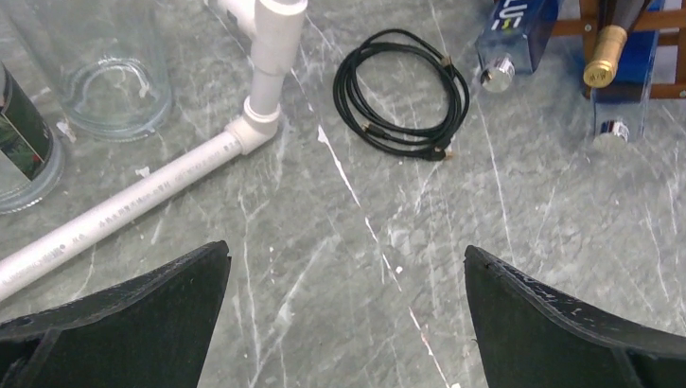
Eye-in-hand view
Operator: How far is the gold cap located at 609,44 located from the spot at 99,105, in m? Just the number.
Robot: 0.481
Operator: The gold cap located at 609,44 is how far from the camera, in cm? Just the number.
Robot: 40.4
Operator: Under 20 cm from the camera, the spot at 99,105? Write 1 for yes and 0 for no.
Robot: 0
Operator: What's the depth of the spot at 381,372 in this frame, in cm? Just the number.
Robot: 36.7
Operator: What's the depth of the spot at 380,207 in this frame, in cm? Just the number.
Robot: 43.1
